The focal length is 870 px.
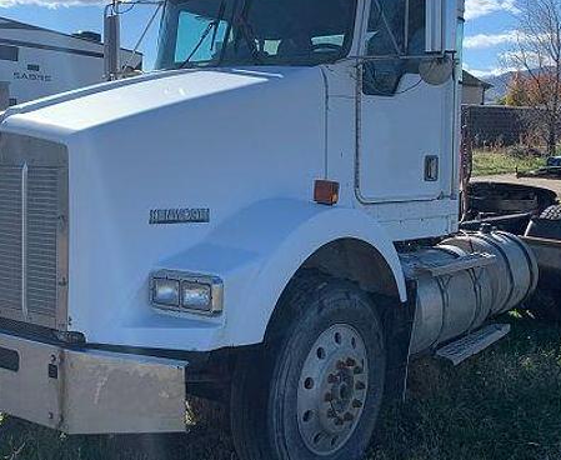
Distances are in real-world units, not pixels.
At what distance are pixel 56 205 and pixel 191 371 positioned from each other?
976mm

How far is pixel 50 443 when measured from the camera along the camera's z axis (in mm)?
4692

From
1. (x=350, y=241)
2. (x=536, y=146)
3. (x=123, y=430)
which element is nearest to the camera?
(x=123, y=430)

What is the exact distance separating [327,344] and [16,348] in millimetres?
1494

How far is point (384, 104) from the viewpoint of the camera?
17.1 feet

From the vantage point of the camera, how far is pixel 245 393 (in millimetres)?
4067

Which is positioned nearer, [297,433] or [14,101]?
[297,433]

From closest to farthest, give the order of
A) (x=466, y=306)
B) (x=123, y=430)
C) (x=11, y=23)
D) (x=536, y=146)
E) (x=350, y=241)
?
(x=123, y=430)
(x=350, y=241)
(x=466, y=306)
(x=11, y=23)
(x=536, y=146)

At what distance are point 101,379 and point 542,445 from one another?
8.66 feet

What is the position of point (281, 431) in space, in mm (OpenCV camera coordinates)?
(6, 938, 4043)

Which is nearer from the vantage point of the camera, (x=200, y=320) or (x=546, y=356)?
(x=200, y=320)

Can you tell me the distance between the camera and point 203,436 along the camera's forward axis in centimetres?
493

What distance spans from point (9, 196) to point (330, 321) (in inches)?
64.4

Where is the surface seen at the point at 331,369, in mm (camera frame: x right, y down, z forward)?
(257, 698, 4347)

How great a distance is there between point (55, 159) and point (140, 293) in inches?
26.8

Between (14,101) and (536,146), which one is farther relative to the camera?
(536,146)

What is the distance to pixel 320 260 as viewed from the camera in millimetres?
4707

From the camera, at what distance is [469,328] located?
243 inches

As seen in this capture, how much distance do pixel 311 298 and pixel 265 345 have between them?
35 centimetres

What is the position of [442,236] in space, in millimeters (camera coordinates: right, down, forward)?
(1150, 49, 6112)

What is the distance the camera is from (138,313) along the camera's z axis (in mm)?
3808

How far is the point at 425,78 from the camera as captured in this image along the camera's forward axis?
4.74 m

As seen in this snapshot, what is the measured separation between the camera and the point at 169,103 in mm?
4085
